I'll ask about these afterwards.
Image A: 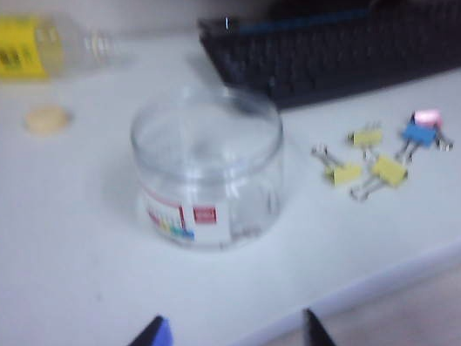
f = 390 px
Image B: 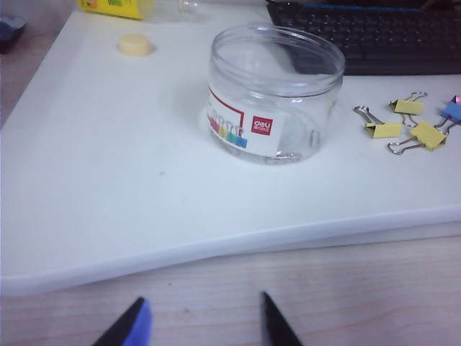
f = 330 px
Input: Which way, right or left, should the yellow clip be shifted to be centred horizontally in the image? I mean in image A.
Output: left
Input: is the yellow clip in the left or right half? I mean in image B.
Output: right
